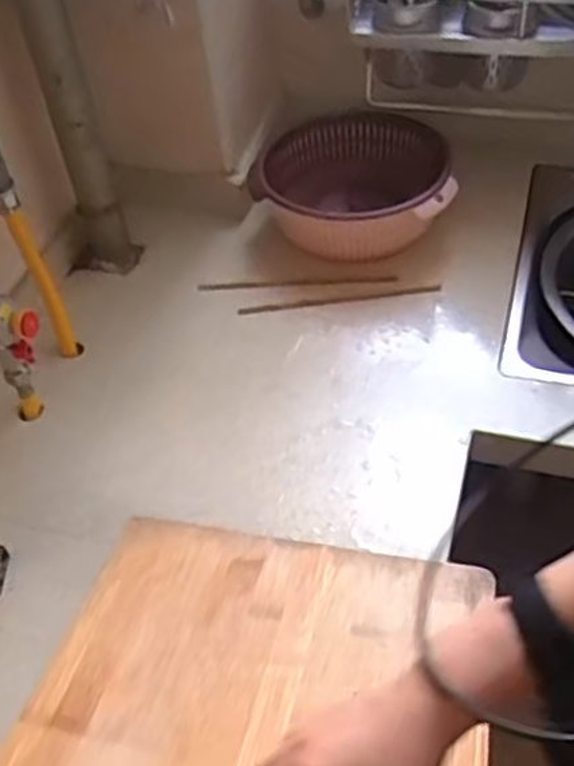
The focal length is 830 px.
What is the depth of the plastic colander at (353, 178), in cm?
104.4
